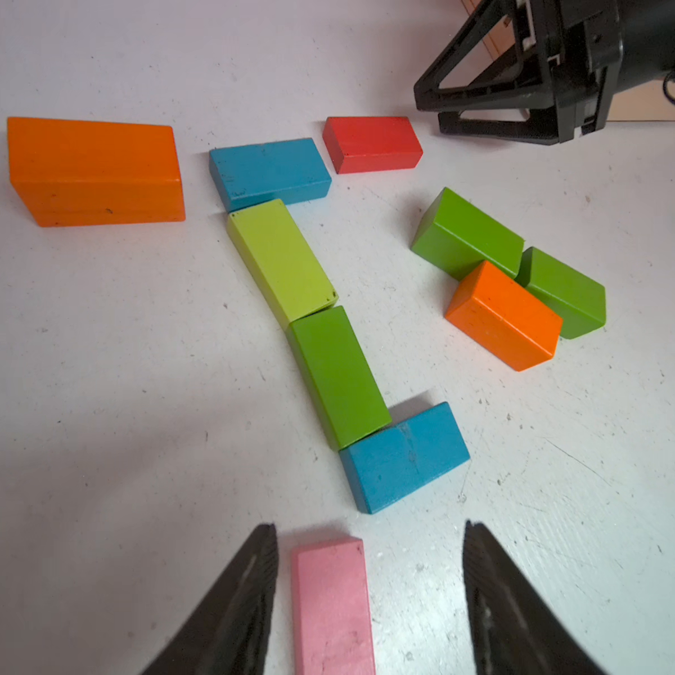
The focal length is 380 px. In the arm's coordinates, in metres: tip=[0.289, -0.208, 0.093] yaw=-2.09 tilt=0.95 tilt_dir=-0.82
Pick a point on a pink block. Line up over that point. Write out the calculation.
Pink block: pixel (333, 631)
Spot straight below the gripper: (298, 531)
Error right in the picture ≈ 0.013 m
Error up in the picture ≈ -0.032 m
Picture right, in the arm's axes = (cos(yaw), sin(yaw)) = (cos(-2.09), sin(-2.09)) = (-0.496, -0.868)
Picture up, in the arm's axes = (-sin(yaw), cos(yaw)) = (0.868, -0.496)
Move = error right × picture right + error up × picture up = 0.013 × (-0.496, -0.868) + (-0.032) × (0.868, -0.496) = (-0.034, 0.005) m
Target = tip + move = (0.289, -0.208) + (-0.034, 0.005) = (0.255, -0.203) m
Distance to move = √((-0.034)² + 0.005²) = 0.034 m
Lined up before the move (within 0.02 m)? 0.034 ≥ 0.02, so no
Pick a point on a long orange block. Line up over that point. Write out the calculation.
Long orange block: pixel (90, 172)
Spot straight below the gripper: (298, 531)
Error right in the picture ≈ -0.101 m
Error up in the picture ≈ 0.126 m
Picture right, in the arm's axes = (cos(yaw), sin(yaw)) = (cos(-2.09), sin(-2.09)) = (-0.496, -0.868)
Picture up, in the arm's axes = (-sin(yaw), cos(yaw)) = (0.868, -0.496)
Move = error right × picture right + error up × picture up = -0.101 × (-0.496, -0.868) + 0.126 × (0.868, -0.496) = (0.159, 0.025) m
Target = tip + move = (0.289, -0.208) + (0.159, 0.025) = (0.448, -0.183) m
Distance to move = √(0.159² + 0.025²) = 0.161 m
Lined up before the move (within 0.02 m)? 0.161 ≥ 0.02, so no
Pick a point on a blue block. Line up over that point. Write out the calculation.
Blue block: pixel (419, 448)
Spot straight below the gripper: (298, 531)
Error right in the picture ≈ 0.053 m
Error up in the picture ≈ 0.033 m
Picture right, in the arm's axes = (cos(yaw), sin(yaw)) = (cos(-2.09), sin(-2.09)) = (-0.496, -0.868)
Picture up, in the arm's axes = (-sin(yaw), cos(yaw)) = (0.868, -0.496)
Move = error right × picture right + error up × picture up = 0.053 × (-0.496, -0.868) + 0.033 × (0.868, -0.496) = (0.002, -0.062) m
Target = tip + move = (0.289, -0.208) + (0.002, -0.062) = (0.291, -0.270) m
Distance to move = √(0.002² + (-0.062)²) = 0.062 m
Lined up before the move (within 0.02 m)? 0.062 ≥ 0.02, so no
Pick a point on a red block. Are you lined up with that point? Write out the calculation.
Red block: pixel (371, 144)
Spot straight below the gripper: (298, 531)
Error right in the picture ≈ 0.027 m
Error up in the picture ≈ 0.202 m
Picture right, in the arm's axes = (cos(yaw), sin(yaw)) = (cos(-2.09), sin(-2.09)) = (-0.496, -0.868)
Picture up, in the arm's axes = (-sin(yaw), cos(yaw)) = (0.868, -0.496)
Move = error right × picture right + error up × picture up = 0.027 × (-0.496, -0.868) + 0.202 × (0.868, -0.496) = (0.162, -0.124) m
Target = tip + move = (0.289, -0.208) + (0.162, -0.124) = (0.451, -0.332) m
Distance to move = √(0.162² + (-0.124)²) = 0.204 m
Lined up (within 0.02 m)? 0.204 ≥ 0.02, so no
